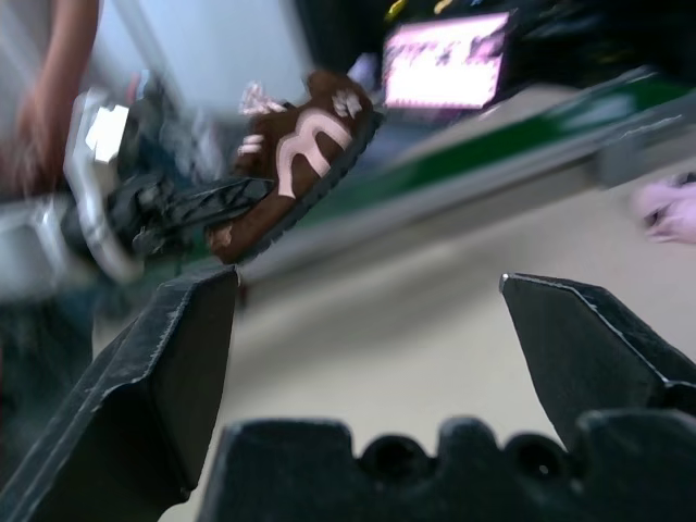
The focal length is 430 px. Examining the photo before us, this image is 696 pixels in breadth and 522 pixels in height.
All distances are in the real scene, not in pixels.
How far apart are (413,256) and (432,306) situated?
0.274 ft

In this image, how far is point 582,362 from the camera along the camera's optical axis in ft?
0.244

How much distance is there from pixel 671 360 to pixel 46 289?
14.08 inches

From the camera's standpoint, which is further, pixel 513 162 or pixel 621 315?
pixel 513 162

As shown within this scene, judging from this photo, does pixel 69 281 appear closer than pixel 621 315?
No

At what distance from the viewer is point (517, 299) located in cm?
9.7

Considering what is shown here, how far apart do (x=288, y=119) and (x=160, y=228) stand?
117 millimetres

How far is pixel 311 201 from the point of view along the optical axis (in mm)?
306

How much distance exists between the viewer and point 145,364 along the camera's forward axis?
0.060 metres

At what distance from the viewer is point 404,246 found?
0.493 m

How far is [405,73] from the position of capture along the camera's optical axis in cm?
94.9

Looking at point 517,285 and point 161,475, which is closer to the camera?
point 161,475

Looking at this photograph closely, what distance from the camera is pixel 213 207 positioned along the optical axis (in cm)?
28.5

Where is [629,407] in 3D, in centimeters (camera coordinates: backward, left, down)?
(-6.4, -4.3, 2.2)

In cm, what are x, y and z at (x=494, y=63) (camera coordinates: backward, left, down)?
(-89.1, -31.2, -40.4)

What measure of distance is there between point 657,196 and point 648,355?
0.389 meters

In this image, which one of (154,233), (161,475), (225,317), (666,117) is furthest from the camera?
(666,117)

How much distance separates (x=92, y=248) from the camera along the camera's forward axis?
0.912ft

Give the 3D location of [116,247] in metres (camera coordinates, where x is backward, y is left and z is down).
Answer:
(-0.279, 0.148, -0.007)

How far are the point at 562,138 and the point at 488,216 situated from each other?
0.109m

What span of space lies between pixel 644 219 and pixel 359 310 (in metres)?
0.269

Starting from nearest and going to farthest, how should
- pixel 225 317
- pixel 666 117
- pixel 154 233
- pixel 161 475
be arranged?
pixel 161 475, pixel 225 317, pixel 154 233, pixel 666 117

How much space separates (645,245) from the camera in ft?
1.254
